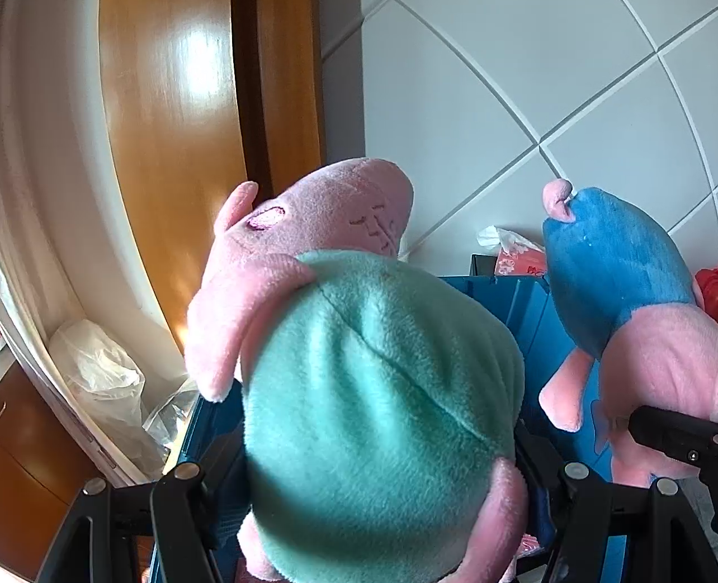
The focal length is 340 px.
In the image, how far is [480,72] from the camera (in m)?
0.531

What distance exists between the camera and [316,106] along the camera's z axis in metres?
0.514

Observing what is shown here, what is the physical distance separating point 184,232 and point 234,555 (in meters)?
0.565

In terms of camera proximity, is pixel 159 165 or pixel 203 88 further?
pixel 159 165

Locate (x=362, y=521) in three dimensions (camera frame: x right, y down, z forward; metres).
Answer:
(0.000, 0.053, 0.067)

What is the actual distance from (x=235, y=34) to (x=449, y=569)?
0.635 m

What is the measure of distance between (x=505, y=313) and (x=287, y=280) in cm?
42.2

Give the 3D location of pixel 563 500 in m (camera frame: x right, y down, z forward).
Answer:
(0.048, 0.049, 0.060)

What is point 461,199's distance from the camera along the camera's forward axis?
684 millimetres

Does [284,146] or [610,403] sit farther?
[284,146]

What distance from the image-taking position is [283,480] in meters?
0.075

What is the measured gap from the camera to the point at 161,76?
17.16 inches

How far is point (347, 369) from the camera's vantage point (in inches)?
3.16

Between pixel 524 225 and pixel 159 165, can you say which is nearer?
pixel 159 165

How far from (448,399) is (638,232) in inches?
5.94

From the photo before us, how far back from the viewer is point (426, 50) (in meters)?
0.521

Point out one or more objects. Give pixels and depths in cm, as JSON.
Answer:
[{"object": "green pig", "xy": [379, 409], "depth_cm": 7.5}]

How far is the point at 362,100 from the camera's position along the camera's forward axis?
590 millimetres
